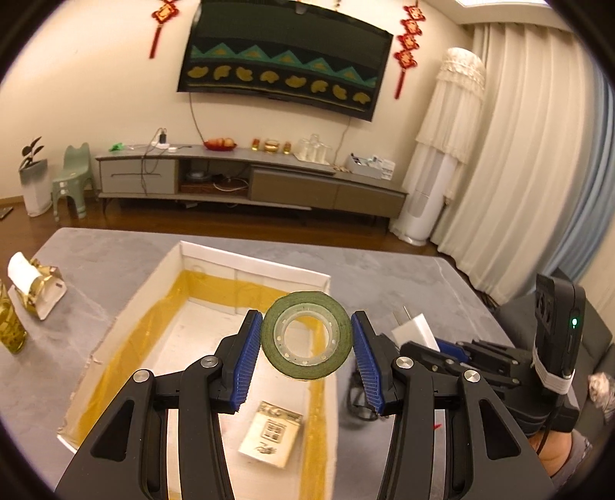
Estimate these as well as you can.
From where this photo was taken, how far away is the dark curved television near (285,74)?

Approximately 1.22 m

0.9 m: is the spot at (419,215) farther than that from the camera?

Yes

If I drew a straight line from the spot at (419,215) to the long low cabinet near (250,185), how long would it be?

Approximately 1.30 m

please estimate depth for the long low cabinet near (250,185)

Approximately 1.41 m

